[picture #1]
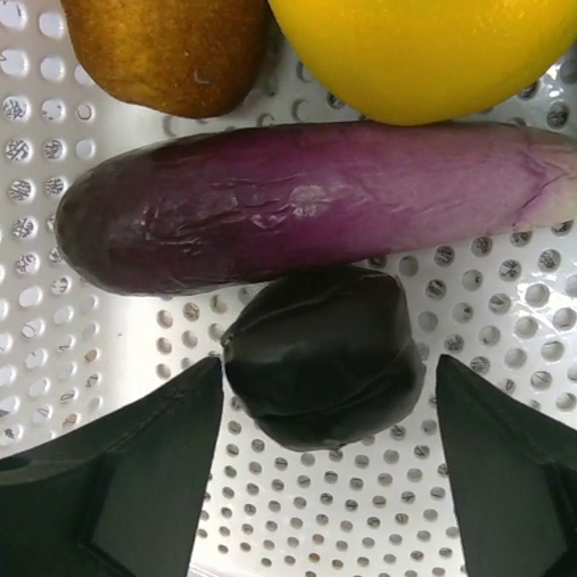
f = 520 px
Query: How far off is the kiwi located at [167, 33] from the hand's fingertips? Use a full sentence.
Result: The kiwi located at [167, 33] sits 94 mm from the gripper's fingertips.
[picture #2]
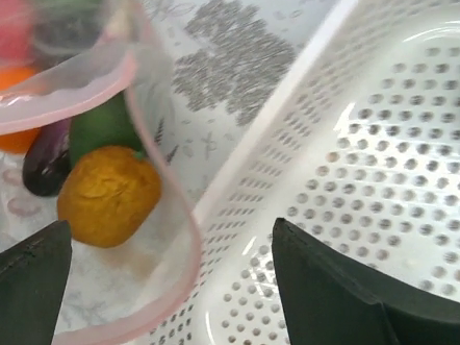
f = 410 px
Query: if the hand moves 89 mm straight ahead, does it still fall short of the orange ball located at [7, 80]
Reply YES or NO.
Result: YES
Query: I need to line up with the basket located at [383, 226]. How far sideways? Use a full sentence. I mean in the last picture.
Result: The left/right displacement of the basket located at [383, 226] relative to the tool tip is 142 mm right.
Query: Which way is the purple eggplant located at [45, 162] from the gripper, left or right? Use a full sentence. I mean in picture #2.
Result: The side of the gripper that the purple eggplant located at [45, 162] is on is the left.
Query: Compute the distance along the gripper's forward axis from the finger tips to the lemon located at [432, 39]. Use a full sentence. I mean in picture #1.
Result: The approach-axis offset between the TCP and the lemon located at [432, 39] is 19 mm.
